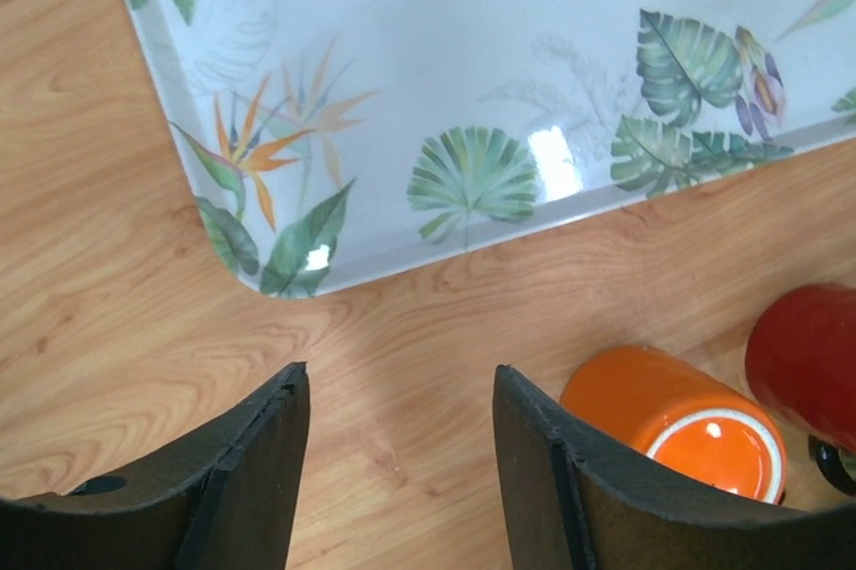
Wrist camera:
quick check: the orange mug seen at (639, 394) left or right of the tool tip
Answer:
Going by the photo, right.
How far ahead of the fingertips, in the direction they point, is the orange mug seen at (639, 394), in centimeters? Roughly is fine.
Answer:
That'd be 6 centimeters.
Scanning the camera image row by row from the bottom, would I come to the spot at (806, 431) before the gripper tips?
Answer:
Yes.
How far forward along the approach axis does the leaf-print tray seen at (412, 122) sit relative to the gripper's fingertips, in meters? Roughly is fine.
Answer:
0.19 meters along the approach axis.
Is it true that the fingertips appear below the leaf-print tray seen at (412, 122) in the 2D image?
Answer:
Yes.
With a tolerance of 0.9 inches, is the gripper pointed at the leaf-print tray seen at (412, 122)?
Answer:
No
